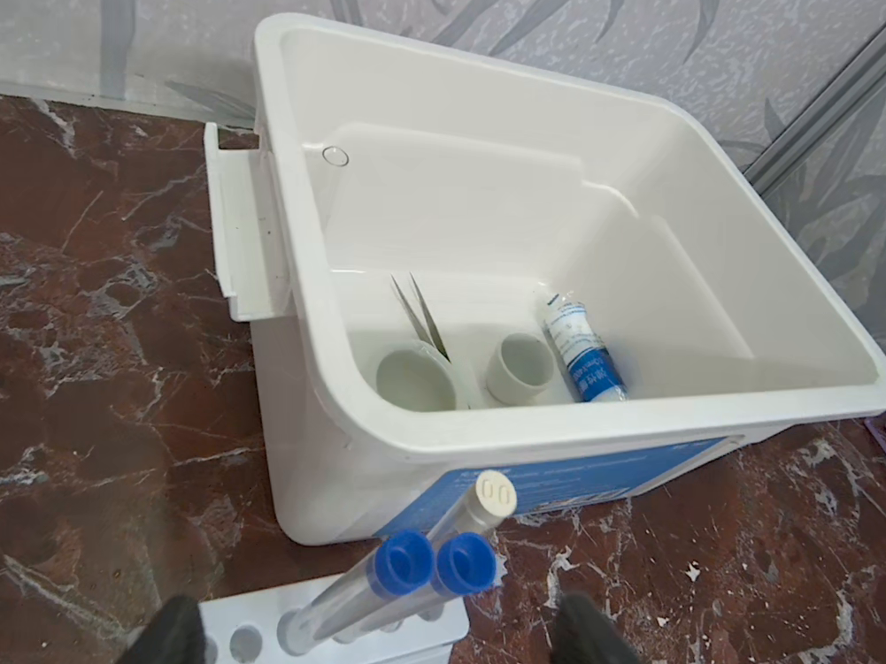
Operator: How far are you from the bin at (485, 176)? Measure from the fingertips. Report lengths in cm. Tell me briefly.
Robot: Close to 36.4 cm.
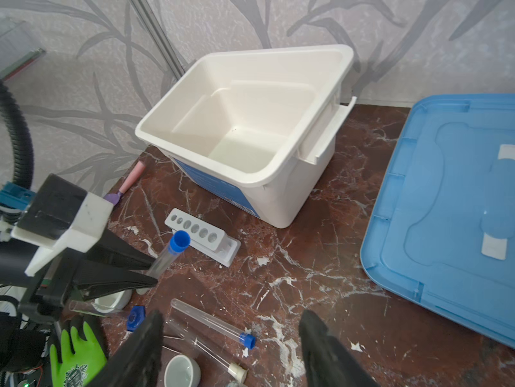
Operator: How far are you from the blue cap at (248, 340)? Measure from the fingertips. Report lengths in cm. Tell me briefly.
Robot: Close to 25.4 cm.
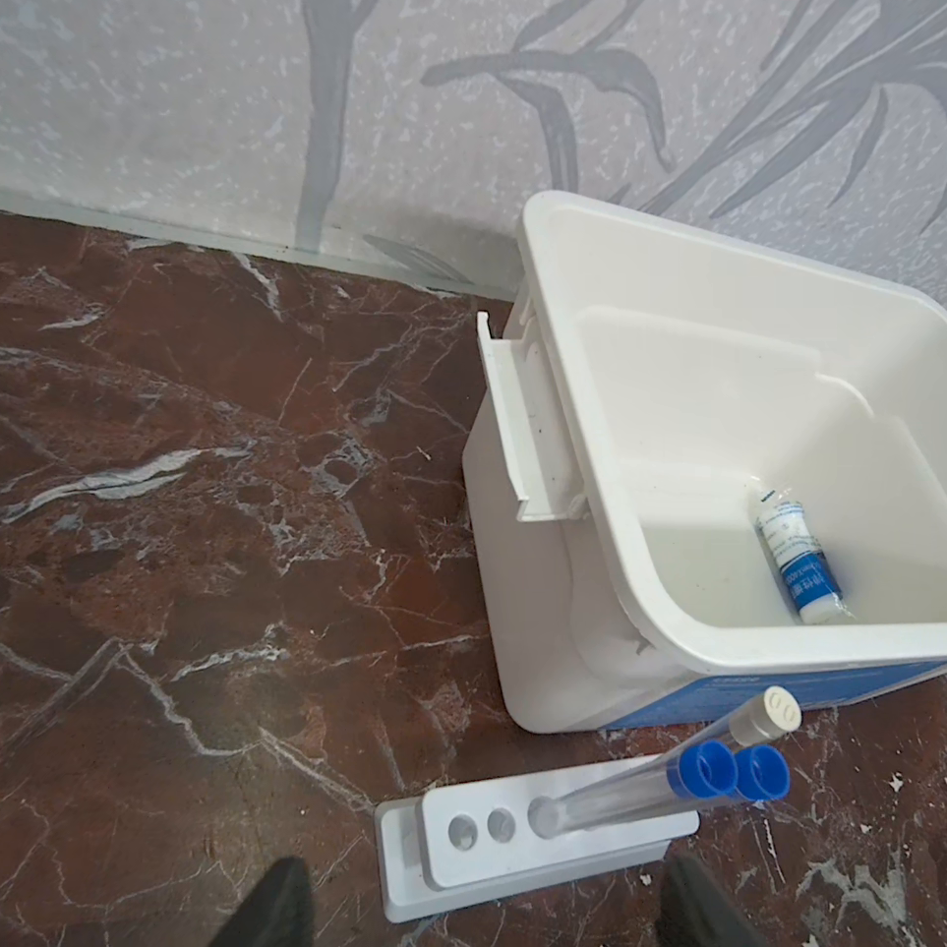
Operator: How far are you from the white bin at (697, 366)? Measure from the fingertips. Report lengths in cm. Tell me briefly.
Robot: Close to 40.5 cm.
